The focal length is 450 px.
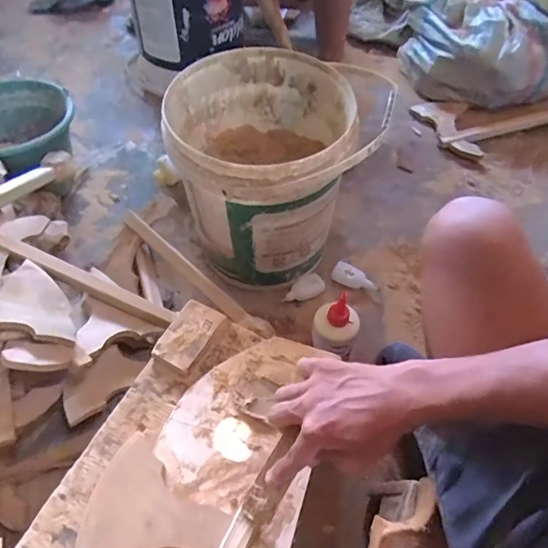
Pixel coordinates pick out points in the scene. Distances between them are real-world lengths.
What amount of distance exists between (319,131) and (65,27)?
1.052 metres

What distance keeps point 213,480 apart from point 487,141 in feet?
3.395

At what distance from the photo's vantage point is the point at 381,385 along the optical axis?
40.8 centimetres

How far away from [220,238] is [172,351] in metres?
0.249

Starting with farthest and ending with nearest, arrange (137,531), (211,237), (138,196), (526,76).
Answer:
(526,76) → (138,196) → (211,237) → (137,531)

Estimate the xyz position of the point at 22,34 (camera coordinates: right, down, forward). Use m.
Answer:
(-0.766, -0.729, 1.373)

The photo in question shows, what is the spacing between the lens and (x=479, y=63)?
1.120 m

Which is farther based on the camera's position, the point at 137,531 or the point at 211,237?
the point at 211,237

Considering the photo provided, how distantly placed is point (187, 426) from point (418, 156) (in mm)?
875

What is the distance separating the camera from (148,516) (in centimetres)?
46.4

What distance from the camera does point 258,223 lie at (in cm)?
70.4

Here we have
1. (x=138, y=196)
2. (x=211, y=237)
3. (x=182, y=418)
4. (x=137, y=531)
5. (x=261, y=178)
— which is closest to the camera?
(x=137, y=531)

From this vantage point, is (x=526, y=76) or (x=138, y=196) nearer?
(x=138, y=196)

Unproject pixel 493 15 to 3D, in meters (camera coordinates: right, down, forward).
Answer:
(0.535, -0.630, 1.099)

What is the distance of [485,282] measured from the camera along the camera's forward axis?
0.425 m

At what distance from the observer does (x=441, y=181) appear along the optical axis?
3.508 feet

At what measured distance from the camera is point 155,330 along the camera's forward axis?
2.506 ft

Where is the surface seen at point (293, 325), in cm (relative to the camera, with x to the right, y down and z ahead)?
(3.6, 9.7, 85.9)

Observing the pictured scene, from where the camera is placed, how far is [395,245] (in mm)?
940

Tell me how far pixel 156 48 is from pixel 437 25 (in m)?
0.718

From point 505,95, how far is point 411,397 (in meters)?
1.066

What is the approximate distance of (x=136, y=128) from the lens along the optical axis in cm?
117.1

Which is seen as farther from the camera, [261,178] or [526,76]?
[526,76]
